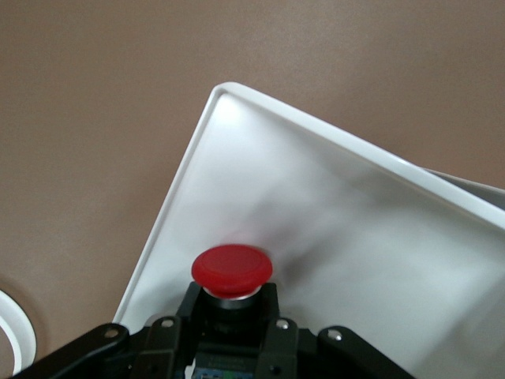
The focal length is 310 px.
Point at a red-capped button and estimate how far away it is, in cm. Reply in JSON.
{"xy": [230, 270], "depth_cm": 14.2}
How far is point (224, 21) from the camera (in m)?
0.279
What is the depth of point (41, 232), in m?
0.342
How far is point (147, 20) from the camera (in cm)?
28.3
